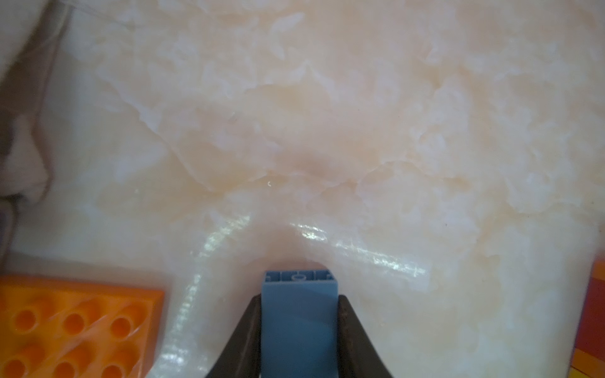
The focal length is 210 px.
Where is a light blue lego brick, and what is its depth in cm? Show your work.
Pixel: (299, 294)
Opposite edges: (261, 323), (336, 323)
Apparent size = 336 − 261 = 75 px
Actual size ≈ 2.8 cm
Distance = focal length × actual size / apparent size = 210 × 2.8 / 75 = 7.8 cm
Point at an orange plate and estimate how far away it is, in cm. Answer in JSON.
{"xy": [76, 328], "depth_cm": 8.3}
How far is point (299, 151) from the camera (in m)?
0.107
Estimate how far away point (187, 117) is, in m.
0.101
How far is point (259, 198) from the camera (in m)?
0.103
